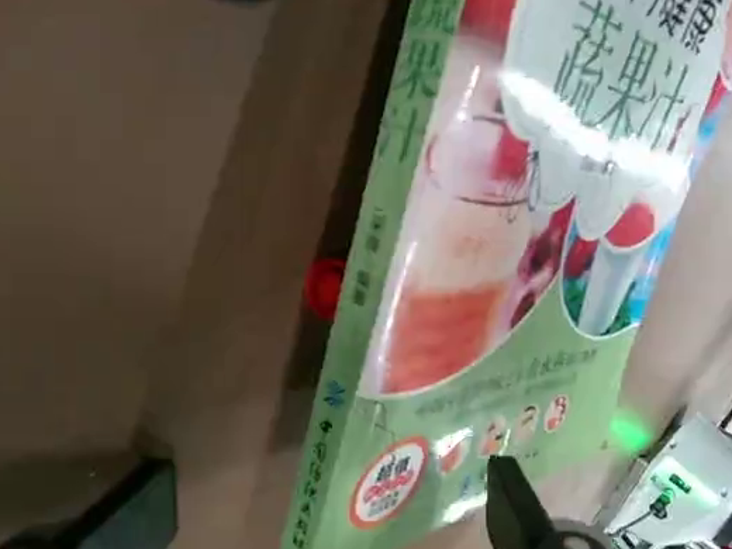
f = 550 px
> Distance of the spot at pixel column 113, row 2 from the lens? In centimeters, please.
8 cm
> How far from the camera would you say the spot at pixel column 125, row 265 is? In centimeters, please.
11 cm
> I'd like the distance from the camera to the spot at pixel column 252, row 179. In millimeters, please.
116 mm
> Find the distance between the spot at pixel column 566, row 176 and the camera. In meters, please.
0.16 m
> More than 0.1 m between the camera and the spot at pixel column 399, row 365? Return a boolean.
true
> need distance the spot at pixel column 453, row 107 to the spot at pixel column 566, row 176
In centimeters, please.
6 cm
